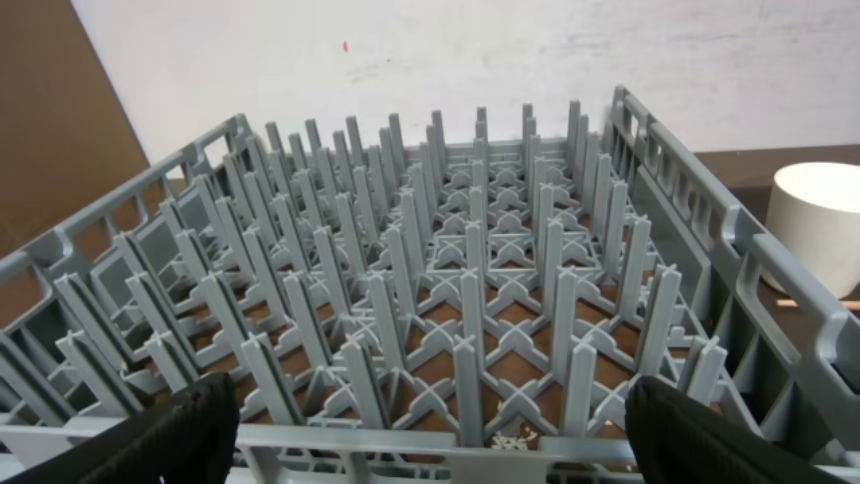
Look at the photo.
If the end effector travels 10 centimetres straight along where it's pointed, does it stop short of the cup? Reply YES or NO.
YES
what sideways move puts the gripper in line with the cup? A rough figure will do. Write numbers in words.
Twenty-five centimetres right
